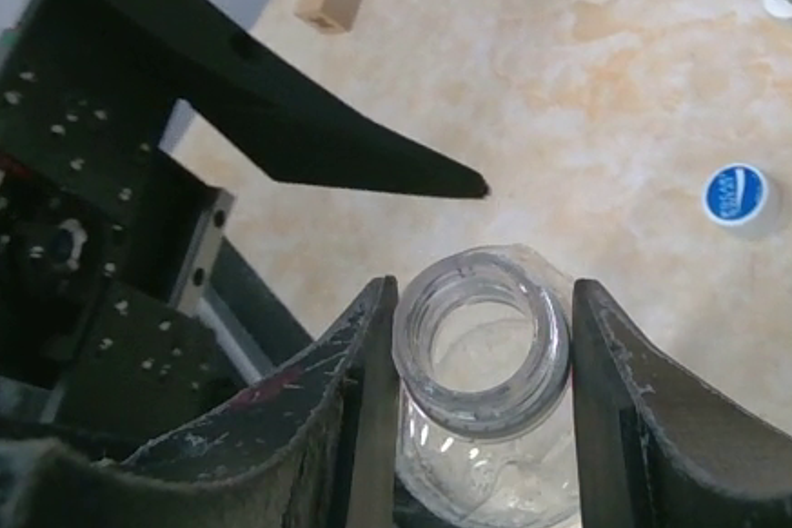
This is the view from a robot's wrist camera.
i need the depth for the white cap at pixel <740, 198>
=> 33.0 centimetres
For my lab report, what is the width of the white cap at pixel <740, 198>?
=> 3.2 centimetres
